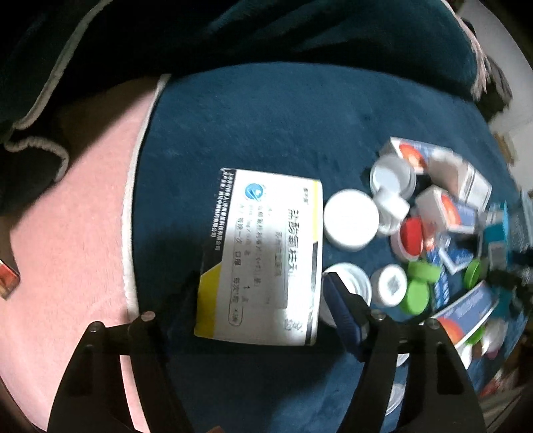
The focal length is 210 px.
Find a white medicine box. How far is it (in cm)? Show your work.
Position in the image: (266, 240)
Edges: (205, 252), (320, 265)
Apparent size = sqrt((320 - 205)**2 + (265 - 252)**2) = 116 px
Actual size ~ 5.9 cm
Depth = focal length * actual size / apparent size = 210 * 5.9 / 116 = 10.7 cm
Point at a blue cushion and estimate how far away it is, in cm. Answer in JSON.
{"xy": [266, 133], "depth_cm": 16.1}
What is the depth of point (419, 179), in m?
0.149
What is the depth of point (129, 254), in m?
0.110
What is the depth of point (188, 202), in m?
0.131
